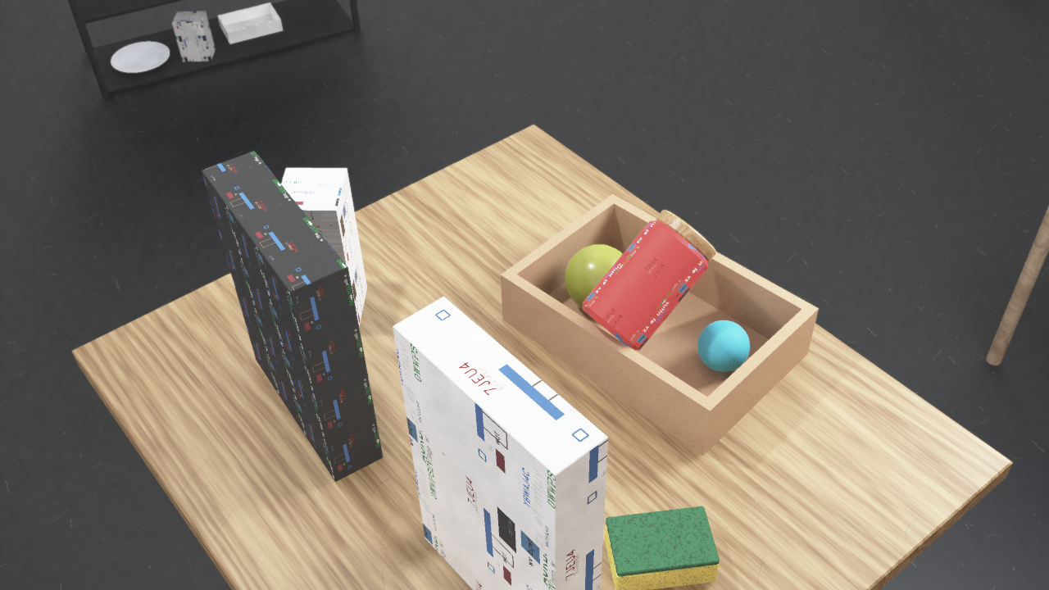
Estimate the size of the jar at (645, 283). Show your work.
Real size: about 14.1 cm
Edge pixels: (608, 329), (692, 228)
Size in pixels = sqrt((692 - 608)^2 + (329 - 228)^2) = 131 px
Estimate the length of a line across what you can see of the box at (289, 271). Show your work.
Real size: about 34.8 cm
Edge pixels: (255, 151), (348, 475)
Size in pixels = sqrt((348 - 255)^2 + (475 - 151)^2) = 337 px
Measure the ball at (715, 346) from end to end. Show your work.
Real size: about 5.7 cm
Edge pixels: (697, 346), (749, 346)
Size in pixels = 749 - 697 = 52 px
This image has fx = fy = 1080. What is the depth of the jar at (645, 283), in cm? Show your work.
Depth = focal length * real size / size in pixels = 1080 * 14.1 / 131 = 116.2 cm
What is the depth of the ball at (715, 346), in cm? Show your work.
Depth = focal length * real size / size in pixels = 1080 * 5.7 / 52 = 118.4 cm
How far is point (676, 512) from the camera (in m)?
1.058
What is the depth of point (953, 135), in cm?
266.1
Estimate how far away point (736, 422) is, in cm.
118.1
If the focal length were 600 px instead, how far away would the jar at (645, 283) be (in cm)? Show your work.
Depth = focal length * real size / size in pixels = 600 * 14.1 / 131 = 64.6 cm
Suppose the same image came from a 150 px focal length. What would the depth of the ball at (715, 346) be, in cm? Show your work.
Depth = focal length * real size / size in pixels = 150 * 5.7 / 52 = 16.4 cm
